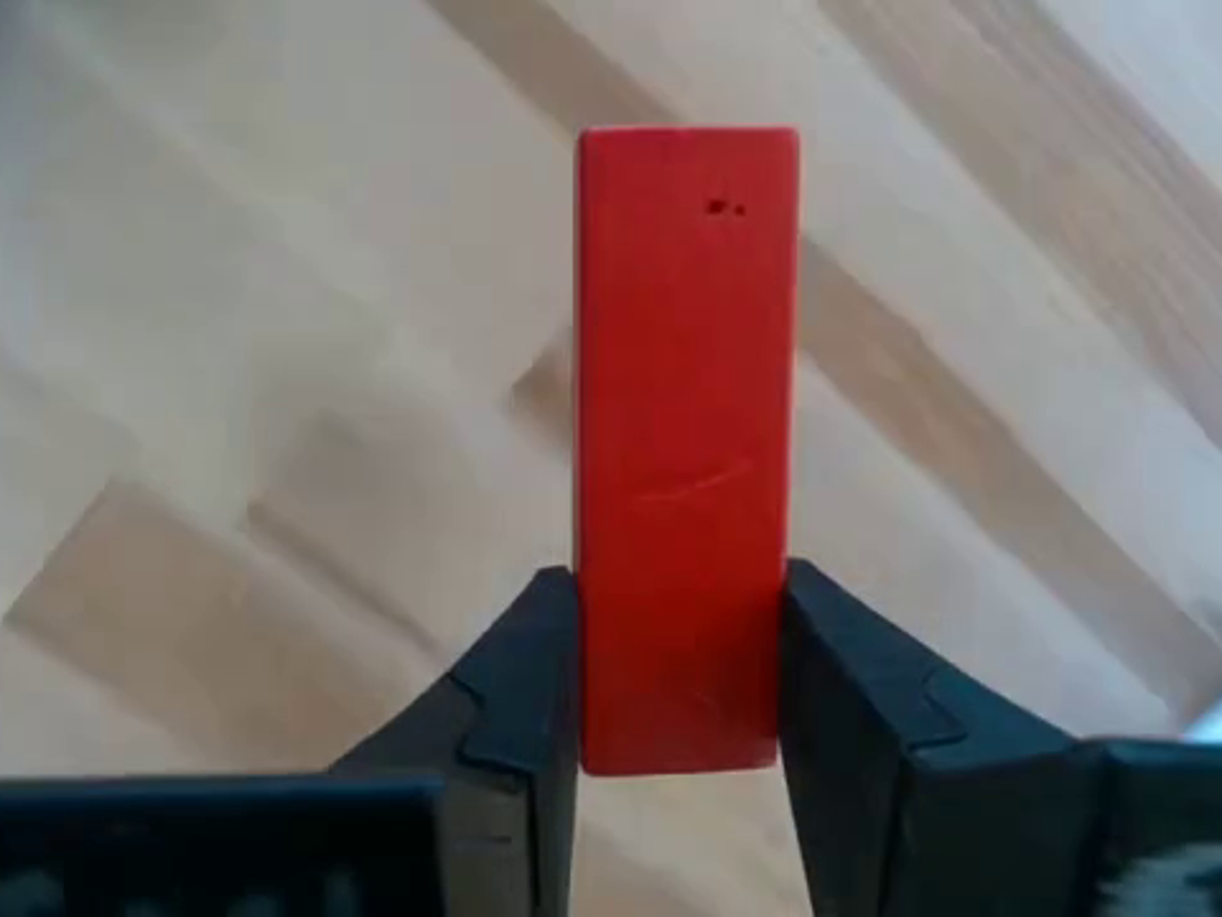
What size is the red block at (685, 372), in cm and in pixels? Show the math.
True span ≈ 6.9 cm
Edges: (681, 771), (688, 129)
Span in the image = √((688 - 681)² + (771 - 129)²) = 642 px
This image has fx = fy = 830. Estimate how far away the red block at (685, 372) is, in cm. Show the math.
Depth = focal length · true span / span in the image = 830 · 6.9 / 642 = 8.9 cm
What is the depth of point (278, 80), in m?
0.14
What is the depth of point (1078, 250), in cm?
16.0
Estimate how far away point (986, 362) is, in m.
0.16
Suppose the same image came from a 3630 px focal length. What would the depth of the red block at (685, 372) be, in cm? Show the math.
Depth = focal length · true span / span in the image = 3630 · 6.9 / 642 = 39.0 cm
